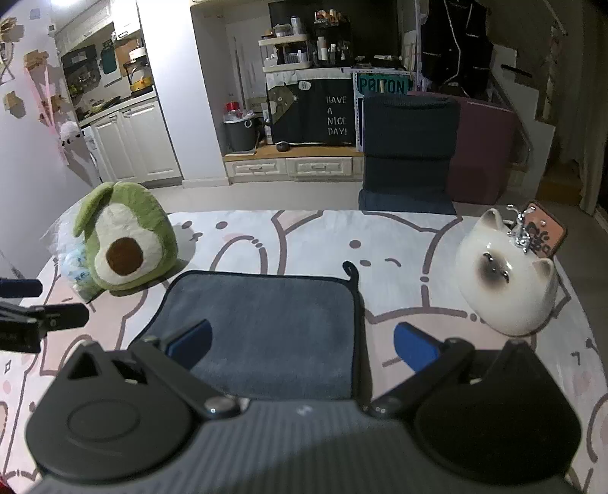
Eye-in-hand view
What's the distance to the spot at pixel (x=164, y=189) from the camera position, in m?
2.303 meters
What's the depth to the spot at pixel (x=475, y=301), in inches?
12.4 inches
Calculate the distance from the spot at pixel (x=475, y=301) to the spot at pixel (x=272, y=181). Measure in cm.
193.8 centimeters
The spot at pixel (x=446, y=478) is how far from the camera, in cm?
3.3 centimeters
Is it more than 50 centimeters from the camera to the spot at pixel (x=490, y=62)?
yes
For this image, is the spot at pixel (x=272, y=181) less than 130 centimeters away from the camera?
no
